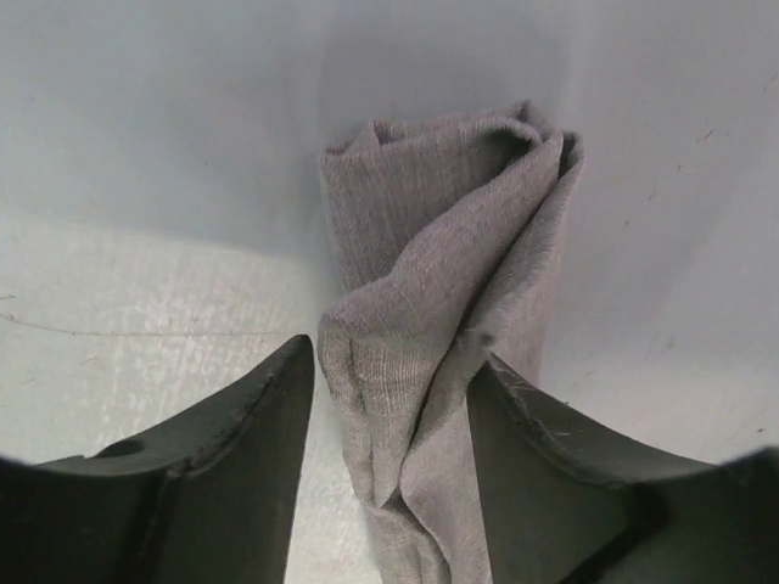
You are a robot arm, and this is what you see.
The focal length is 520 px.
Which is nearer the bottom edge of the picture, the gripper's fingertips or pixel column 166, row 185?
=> the gripper's fingertips
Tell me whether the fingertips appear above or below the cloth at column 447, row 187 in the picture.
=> below
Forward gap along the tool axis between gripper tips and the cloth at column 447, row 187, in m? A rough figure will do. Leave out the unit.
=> 0.03
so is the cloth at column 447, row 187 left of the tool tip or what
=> no
